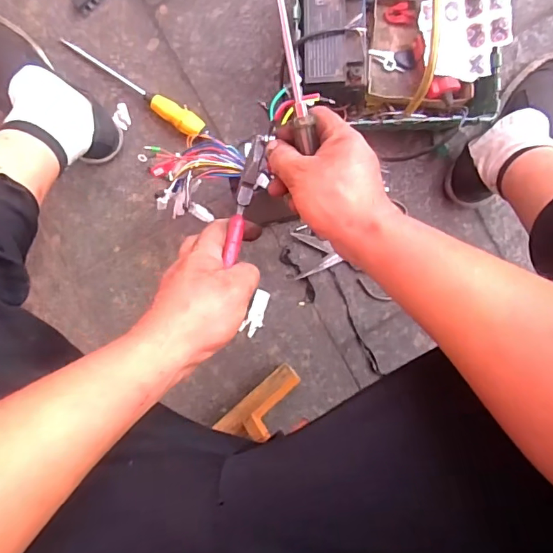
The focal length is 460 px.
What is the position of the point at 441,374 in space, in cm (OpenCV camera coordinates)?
(12.1, 7.1, 35.3)

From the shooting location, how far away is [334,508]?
34.4 cm

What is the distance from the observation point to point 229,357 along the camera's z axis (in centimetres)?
73.5

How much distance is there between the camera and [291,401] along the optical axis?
0.74 meters

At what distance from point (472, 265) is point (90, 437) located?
264 millimetres

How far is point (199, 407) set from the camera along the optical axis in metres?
0.74

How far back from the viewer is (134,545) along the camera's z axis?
1.061 feet

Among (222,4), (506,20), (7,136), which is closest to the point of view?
(7,136)

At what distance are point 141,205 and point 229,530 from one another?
0.50 m

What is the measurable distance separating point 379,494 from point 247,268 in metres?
0.19

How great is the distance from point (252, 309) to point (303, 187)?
0.39m

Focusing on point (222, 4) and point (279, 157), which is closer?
point (279, 157)

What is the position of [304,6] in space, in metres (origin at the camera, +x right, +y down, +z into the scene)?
(0.038, -0.363, 0.592)

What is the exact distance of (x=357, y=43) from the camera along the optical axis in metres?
0.59

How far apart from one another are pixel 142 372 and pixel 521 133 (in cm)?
58.2

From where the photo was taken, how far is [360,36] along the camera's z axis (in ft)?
1.92

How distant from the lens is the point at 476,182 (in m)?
0.69

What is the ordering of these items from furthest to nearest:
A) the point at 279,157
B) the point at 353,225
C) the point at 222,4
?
the point at 222,4 → the point at 279,157 → the point at 353,225

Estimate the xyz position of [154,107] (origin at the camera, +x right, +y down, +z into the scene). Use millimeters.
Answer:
(-182, -253, 667)

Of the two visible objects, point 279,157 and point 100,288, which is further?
point 100,288

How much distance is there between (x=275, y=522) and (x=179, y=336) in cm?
14.5

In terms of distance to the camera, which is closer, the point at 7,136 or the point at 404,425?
the point at 404,425

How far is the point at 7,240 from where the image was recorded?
422 mm
